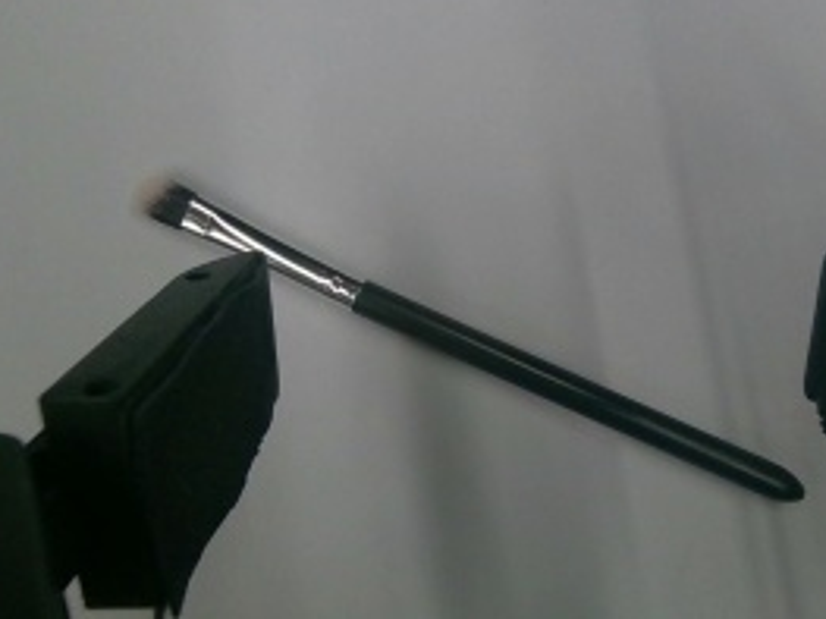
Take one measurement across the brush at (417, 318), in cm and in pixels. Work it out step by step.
Physical size: about 15.5 cm
Opposite edges: (153, 195), (801, 498)
Size in pixels = sqrt((801 - 153)^2 + (498 - 195)^2) = 715 px
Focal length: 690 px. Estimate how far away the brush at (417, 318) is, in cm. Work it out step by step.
Depth = focal length * physical size / size in pixels = 690 * 15.5 / 715 = 15.0 cm
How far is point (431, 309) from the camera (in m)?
0.149
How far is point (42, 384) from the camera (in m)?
0.146
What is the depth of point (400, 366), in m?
0.148
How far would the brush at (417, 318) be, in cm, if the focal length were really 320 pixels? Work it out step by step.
Depth = focal length * physical size / size in pixels = 320 * 15.5 / 715 = 6.9 cm
